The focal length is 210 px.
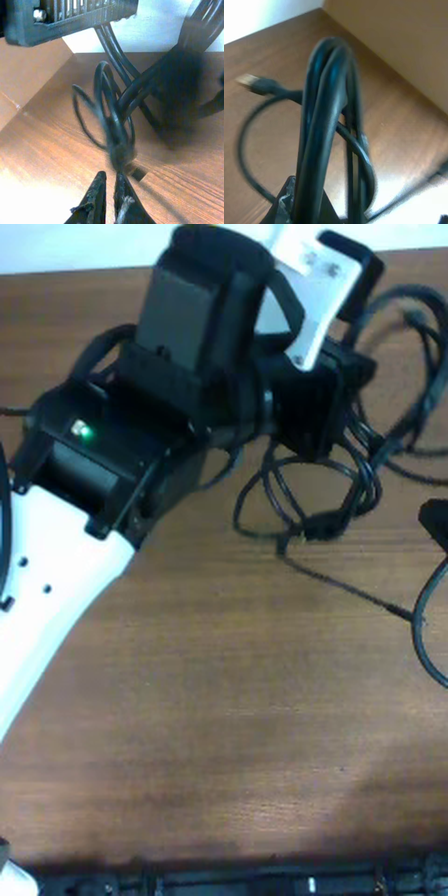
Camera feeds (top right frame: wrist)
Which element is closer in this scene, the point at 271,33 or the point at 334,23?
the point at 271,33

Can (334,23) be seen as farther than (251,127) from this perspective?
Yes

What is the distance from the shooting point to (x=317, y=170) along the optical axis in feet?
0.212

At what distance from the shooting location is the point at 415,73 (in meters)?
0.799

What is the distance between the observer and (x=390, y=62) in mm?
829

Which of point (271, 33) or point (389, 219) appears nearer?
point (389, 219)

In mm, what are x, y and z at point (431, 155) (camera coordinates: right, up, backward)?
(282, -130, -675)

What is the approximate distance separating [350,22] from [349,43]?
3.68 inches

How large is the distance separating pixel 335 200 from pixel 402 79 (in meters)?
0.535

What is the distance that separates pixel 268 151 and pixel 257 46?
0.333 m

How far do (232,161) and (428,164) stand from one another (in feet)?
1.760

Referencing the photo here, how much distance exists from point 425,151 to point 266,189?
482mm

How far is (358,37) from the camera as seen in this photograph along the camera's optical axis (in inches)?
33.32

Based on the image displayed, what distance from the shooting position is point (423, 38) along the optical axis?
2.384 feet

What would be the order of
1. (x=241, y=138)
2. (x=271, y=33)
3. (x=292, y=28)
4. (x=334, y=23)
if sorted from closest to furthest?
(x=241, y=138), (x=271, y=33), (x=292, y=28), (x=334, y=23)

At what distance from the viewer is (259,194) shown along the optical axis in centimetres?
40.8

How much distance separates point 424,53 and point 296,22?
45.0 cm

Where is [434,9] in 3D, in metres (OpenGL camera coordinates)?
(0.289, 0.305, -0.670)

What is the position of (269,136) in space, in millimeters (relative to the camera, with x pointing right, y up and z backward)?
(-156, -57, -482)

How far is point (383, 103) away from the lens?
70.9 cm

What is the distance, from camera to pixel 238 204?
38.2 centimetres

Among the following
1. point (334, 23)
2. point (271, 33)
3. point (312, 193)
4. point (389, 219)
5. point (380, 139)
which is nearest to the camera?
point (312, 193)

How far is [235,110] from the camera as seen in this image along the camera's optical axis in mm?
475
